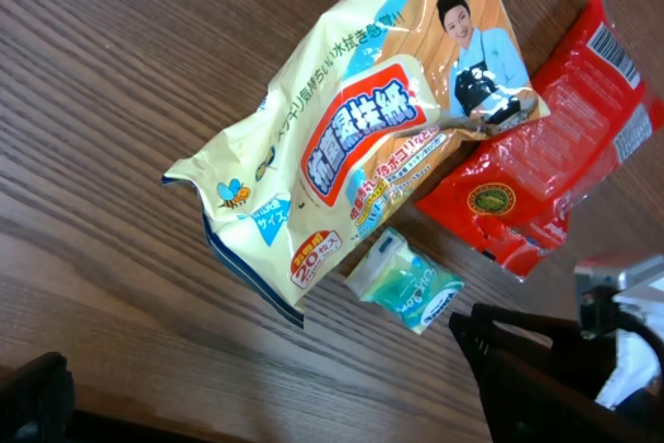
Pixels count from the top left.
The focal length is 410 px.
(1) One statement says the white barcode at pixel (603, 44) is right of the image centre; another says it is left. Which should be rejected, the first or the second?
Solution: the second
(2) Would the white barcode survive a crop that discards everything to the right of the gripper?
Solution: no
